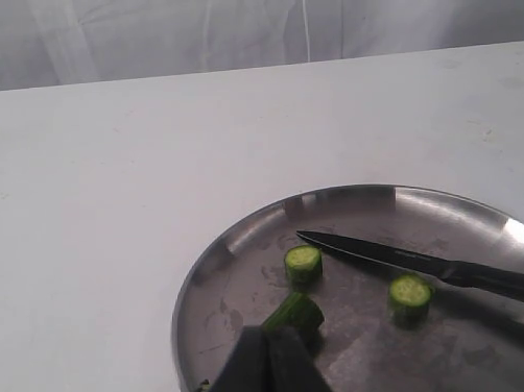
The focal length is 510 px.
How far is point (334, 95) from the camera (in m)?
0.620
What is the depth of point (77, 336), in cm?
33.1
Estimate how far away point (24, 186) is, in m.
0.498
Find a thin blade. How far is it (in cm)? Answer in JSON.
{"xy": [352, 247], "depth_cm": 37.5}
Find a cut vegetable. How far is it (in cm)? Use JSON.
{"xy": [410, 292], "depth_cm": 32.2}
